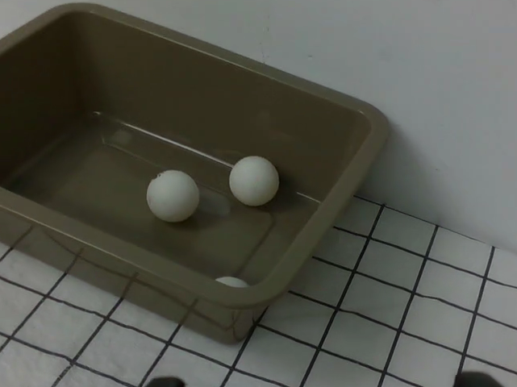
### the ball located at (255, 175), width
0.039 meters

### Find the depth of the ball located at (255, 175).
0.569 meters

